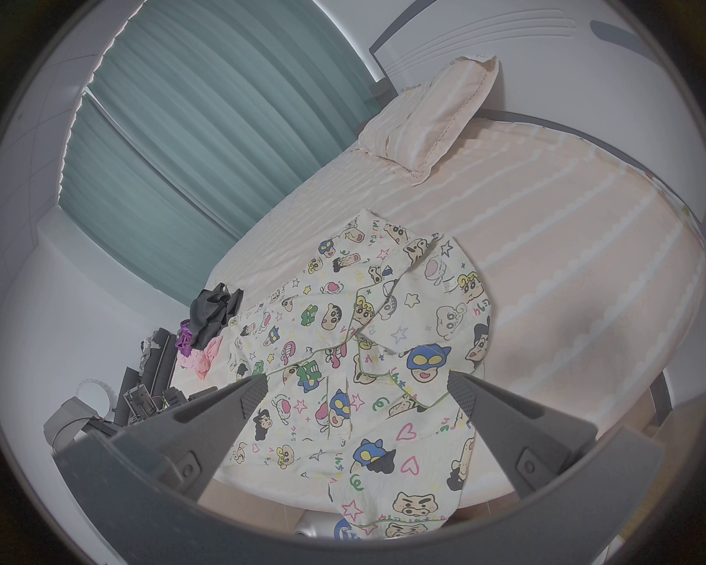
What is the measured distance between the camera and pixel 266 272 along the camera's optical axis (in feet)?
2.059

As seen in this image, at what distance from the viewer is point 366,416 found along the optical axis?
0.203m

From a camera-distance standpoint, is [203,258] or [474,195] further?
[203,258]

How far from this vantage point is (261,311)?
486 millimetres

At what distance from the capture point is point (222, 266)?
1301 millimetres

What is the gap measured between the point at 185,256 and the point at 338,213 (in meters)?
2.115

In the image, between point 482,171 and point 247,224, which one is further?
point 247,224

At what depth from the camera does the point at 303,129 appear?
1164 mm

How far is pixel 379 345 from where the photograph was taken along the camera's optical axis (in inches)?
10.12

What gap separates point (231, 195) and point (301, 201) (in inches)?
39.02

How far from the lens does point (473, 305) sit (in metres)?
0.190

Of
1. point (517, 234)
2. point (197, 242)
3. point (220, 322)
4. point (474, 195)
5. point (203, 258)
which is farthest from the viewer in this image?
point (203, 258)

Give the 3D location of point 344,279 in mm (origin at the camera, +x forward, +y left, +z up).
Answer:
(360, 14, 8)

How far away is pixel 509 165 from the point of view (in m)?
0.278

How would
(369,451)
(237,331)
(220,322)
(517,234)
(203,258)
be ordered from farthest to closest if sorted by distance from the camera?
(203,258)
(220,322)
(237,331)
(517,234)
(369,451)

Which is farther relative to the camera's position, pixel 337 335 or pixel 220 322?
pixel 220 322

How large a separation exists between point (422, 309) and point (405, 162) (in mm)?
420

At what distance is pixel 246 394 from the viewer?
0.070 meters

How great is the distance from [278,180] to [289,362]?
1543 millimetres

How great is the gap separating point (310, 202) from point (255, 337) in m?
0.613

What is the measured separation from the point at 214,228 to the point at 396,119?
5.908 feet

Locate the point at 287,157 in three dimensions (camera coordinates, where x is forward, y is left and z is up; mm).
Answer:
(1285, 505, 991)

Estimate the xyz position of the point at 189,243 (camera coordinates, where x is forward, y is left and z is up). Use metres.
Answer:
(1.583, 1.694, 0.417)
